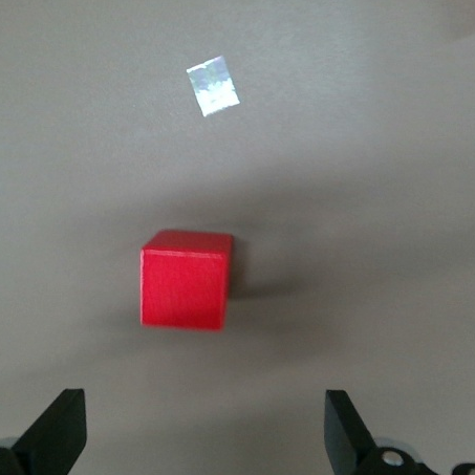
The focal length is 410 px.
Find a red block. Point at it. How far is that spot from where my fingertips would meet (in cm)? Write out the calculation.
Where the fingertips would meet: pixel (206, 399), depth ≈ 16.4 cm
Red block: pixel (185, 264), depth ≈ 23.0 cm
Ahead = object depth − fingertip depth = 23.0 − 16.4 = 6.6 cm
Right of the fingertips ≈ -1.6 cm
Down from the fingertips ≈ -5.1 cm
Total distance = √(ahead² + right² + down²) = √(6.6² + (-1.6)² + (-5.1)²) = 8.5 cm
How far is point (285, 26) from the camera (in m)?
0.241
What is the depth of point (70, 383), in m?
0.307
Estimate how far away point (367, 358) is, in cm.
29.3
